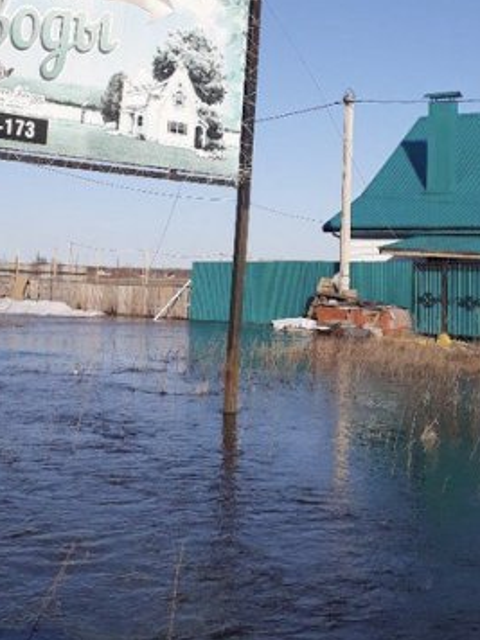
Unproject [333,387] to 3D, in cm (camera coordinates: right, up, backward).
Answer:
(159, -112, -1845)

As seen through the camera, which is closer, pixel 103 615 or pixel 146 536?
pixel 103 615

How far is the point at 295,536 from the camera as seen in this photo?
320 inches

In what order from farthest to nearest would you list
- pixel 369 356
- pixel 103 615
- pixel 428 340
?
pixel 428 340
pixel 369 356
pixel 103 615

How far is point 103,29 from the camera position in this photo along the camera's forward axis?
12538 mm

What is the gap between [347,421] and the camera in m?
14.3

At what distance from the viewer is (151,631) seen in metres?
5.90

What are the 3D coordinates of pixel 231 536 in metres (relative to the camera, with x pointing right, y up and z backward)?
(-0.06, -1.56, -8.08)

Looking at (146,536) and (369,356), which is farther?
(369,356)

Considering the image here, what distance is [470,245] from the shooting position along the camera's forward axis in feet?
111

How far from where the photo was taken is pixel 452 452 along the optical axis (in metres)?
12.0

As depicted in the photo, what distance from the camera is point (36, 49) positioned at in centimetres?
1204

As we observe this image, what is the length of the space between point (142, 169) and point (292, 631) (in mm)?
8184

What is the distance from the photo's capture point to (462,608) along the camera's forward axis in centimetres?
647

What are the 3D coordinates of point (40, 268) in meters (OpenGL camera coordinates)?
(-11.14, 2.92, -60.43)

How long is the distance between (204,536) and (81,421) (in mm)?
5998

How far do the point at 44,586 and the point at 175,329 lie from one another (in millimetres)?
28950

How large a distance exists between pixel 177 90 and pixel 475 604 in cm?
848

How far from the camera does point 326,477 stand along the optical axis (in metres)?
10.5

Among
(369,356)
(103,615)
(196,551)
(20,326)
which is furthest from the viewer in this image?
(20,326)

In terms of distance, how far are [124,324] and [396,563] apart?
103 ft

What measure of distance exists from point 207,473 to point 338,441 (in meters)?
2.57
